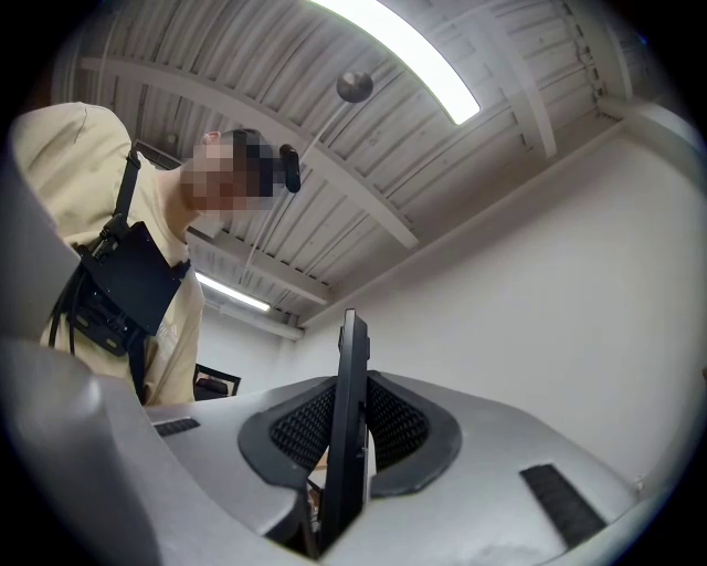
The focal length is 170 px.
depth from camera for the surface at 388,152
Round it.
~120 centimeters
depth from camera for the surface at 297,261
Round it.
~223 centimeters
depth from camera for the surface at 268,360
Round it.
~281 centimeters
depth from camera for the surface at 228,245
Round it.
~178 centimeters
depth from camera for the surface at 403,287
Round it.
~164 centimeters
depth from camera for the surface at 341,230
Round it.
~184 centimeters
